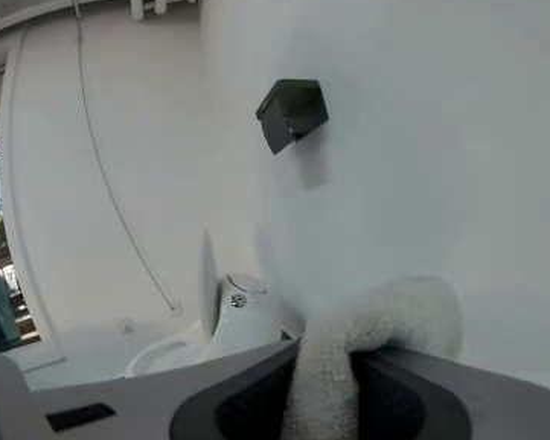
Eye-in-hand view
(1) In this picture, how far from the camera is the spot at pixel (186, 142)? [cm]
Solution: 168.5
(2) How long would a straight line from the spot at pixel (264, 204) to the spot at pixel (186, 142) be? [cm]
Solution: 96.2
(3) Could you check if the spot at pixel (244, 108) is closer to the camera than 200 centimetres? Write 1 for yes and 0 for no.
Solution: 1
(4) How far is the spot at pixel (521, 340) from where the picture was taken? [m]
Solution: 0.209
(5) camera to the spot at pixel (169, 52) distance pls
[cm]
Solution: 166.6
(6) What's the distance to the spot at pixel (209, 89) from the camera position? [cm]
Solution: 169.3
